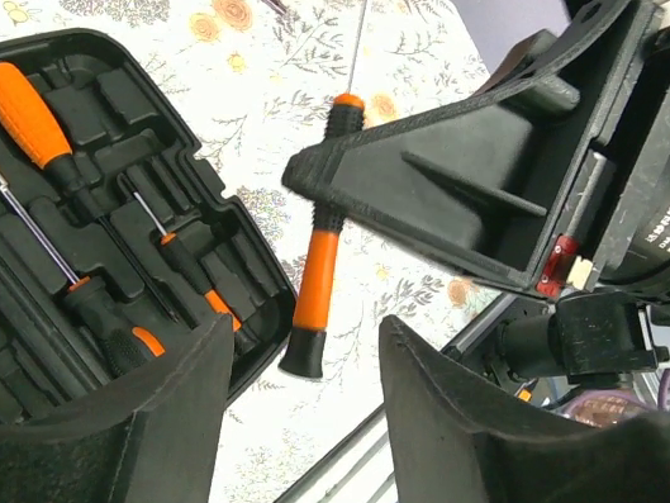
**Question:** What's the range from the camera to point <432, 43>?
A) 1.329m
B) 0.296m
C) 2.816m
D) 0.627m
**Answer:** D

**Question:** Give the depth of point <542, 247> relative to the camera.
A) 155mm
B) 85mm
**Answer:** A

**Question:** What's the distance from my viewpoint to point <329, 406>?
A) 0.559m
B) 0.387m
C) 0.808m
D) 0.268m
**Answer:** B

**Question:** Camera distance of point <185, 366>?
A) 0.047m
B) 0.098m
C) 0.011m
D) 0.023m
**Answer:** B

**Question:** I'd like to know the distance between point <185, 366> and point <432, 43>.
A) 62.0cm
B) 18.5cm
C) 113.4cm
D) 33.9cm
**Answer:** A

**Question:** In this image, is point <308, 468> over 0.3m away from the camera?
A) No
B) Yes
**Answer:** B

